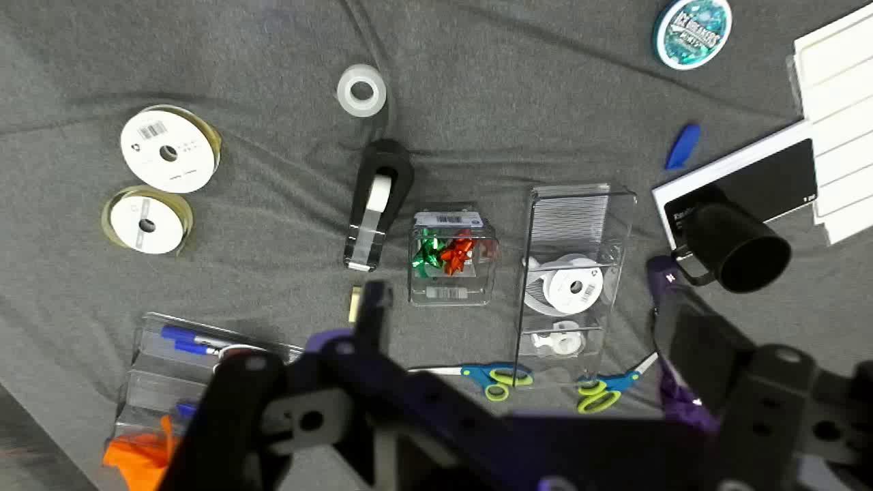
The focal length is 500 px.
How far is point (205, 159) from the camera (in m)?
0.582
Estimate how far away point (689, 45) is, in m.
0.546
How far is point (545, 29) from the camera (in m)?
0.538
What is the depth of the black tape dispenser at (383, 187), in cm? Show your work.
Real size ~ 16.3 cm
Opposite edges: (364, 271), (394, 140)
Size in pixels = sqrt((394 - 364)**2 + (271 - 140)**2) = 134 px
Distance from the camera = focal length * real size / size in pixels = 500 * 16.3 / 134 = 60.8 cm
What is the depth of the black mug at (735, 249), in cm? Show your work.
Real size ~ 9.7 cm
Opposite edges: (726, 289), (744, 211)
Size in pixels = sqrt((744 - 726)**2 + (289 - 211)**2) = 80 px
Distance from the camera = focal length * real size / size in pixels = 500 * 9.7 / 80 = 60.6 cm
